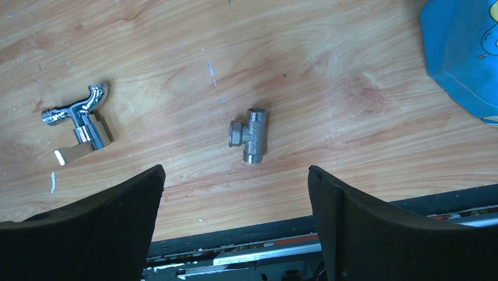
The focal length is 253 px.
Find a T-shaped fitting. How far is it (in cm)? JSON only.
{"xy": [251, 134], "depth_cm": 23.7}
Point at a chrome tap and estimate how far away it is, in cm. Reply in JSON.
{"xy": [79, 126], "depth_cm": 26.4}
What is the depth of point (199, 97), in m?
0.255
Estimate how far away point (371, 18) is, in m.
0.208
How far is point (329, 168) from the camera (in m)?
0.253
